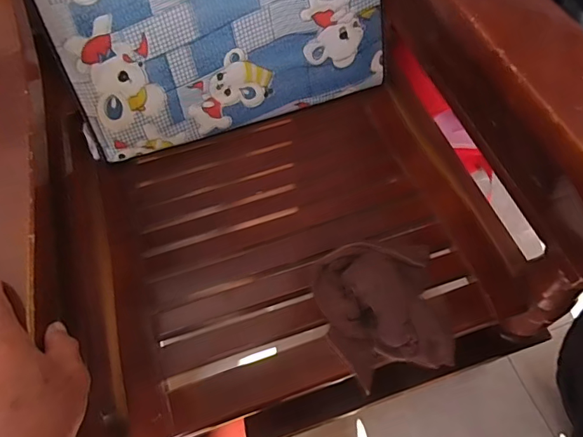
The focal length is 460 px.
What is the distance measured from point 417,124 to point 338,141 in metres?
0.143

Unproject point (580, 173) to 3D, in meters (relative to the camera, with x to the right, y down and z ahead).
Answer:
(0.278, -0.044, 0.438)

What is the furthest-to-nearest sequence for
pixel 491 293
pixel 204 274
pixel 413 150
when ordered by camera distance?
pixel 413 150 → pixel 204 274 → pixel 491 293

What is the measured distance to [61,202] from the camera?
55.0 cm

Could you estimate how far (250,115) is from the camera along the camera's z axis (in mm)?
761

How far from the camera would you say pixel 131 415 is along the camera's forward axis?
0.543m

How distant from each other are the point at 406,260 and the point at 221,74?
39.9cm

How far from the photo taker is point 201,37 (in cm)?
68.2

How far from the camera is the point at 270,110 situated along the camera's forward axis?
76.8 cm

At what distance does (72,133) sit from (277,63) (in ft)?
1.131

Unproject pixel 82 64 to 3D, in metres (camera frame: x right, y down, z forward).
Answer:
(-0.298, -0.220, 0.651)

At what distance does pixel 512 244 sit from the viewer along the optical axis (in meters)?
0.673

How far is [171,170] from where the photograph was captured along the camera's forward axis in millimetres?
767

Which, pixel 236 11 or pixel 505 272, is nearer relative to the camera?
pixel 505 272

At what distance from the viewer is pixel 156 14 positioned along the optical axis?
64.8 cm

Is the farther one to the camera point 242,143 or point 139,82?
point 242,143

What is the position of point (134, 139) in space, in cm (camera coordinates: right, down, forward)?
(-25.1, -12.6, 72.8)

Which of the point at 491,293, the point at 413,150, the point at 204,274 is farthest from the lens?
the point at 413,150

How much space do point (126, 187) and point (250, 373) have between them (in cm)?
40.4

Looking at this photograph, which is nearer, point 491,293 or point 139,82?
point 491,293

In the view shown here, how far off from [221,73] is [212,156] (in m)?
0.141

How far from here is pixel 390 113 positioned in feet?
2.566

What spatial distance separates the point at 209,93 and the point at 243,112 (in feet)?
0.208
